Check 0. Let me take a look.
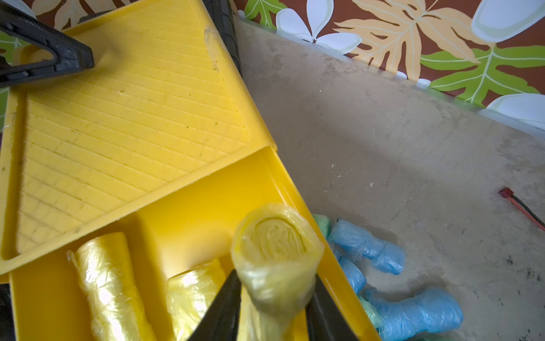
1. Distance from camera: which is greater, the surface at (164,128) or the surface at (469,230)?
surface at (469,230)
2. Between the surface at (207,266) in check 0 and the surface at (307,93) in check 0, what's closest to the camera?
surface at (207,266) in check 0
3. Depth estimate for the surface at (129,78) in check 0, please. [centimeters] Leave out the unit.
16.1
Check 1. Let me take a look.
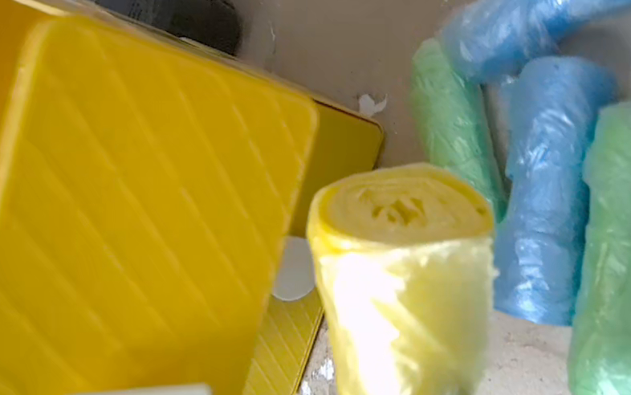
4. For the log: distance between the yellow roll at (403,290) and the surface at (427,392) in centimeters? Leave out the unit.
1.8
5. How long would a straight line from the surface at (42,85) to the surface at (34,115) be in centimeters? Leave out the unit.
0.6
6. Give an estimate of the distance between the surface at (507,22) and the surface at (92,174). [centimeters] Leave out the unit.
18.8
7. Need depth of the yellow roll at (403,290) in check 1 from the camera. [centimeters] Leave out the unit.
8.8
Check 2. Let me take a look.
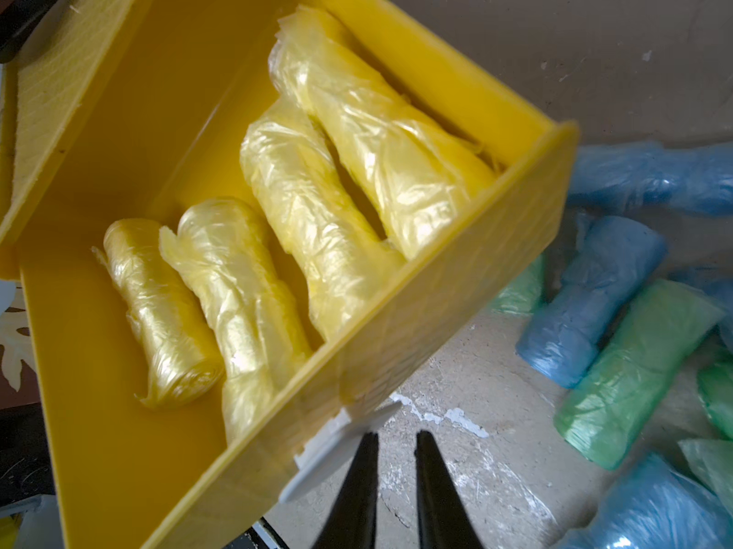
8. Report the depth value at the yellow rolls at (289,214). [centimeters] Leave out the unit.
11.2
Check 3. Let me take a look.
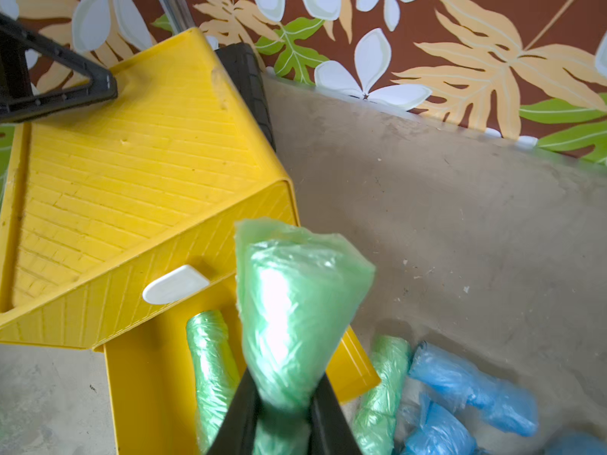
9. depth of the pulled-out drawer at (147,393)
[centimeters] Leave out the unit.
21.4
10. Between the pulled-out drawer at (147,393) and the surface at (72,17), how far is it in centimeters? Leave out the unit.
61.8
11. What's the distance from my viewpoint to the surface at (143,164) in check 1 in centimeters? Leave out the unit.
13.0
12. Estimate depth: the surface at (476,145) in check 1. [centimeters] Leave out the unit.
25.3
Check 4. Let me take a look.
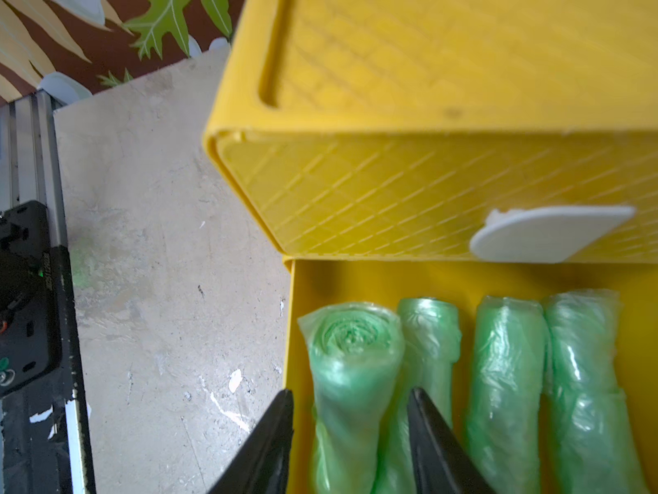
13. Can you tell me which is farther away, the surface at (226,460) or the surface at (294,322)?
surface at (226,460)
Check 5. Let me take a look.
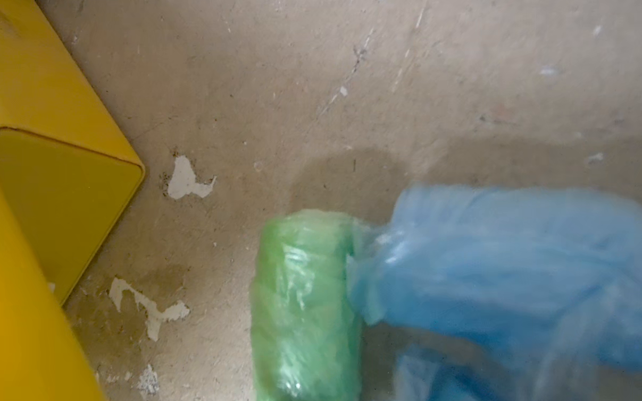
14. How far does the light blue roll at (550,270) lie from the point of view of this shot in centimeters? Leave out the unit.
8.3
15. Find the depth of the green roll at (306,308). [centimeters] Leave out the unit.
10.3
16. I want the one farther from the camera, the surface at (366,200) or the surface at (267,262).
surface at (366,200)
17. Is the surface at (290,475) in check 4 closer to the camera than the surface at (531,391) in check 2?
Yes
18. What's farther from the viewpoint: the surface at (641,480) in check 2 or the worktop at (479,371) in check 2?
worktop at (479,371) in check 2
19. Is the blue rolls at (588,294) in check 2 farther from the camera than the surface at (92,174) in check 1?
Yes
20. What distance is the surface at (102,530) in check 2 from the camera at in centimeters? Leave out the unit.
11.5
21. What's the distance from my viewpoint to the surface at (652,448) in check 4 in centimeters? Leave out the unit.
12.5
